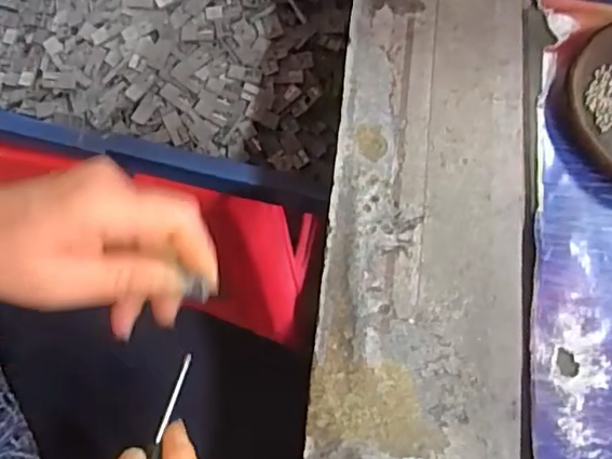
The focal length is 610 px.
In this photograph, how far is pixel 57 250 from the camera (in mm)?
266

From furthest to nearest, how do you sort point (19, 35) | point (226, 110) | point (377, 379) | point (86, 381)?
1. point (19, 35)
2. point (226, 110)
3. point (86, 381)
4. point (377, 379)

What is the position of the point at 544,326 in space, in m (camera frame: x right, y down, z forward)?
(0.115, 0.048, 0.304)

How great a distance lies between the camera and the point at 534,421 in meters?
0.29

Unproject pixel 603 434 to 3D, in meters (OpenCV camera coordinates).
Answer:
(0.136, 0.095, 0.287)

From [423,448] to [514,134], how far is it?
0.585 ft

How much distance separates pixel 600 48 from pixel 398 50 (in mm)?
110

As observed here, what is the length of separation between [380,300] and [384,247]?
29 mm

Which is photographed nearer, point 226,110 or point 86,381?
point 86,381

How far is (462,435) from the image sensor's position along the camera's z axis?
287 millimetres

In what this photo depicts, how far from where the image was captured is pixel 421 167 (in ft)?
1.11

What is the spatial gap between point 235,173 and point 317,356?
0.610 ft

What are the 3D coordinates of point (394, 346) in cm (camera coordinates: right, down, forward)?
(4.3, 5.8, 30.2)

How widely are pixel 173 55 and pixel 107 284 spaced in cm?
28.6

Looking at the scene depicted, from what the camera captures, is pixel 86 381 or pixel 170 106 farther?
pixel 170 106

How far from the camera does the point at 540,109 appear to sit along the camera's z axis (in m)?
0.35

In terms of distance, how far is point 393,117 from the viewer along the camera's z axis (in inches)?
13.86

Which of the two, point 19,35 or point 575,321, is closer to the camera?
point 575,321

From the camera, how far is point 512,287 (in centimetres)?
31.8

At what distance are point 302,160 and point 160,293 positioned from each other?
0.782 ft

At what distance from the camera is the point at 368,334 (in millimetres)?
304

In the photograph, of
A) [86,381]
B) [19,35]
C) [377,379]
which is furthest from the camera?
[19,35]

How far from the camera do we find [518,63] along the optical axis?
366 millimetres
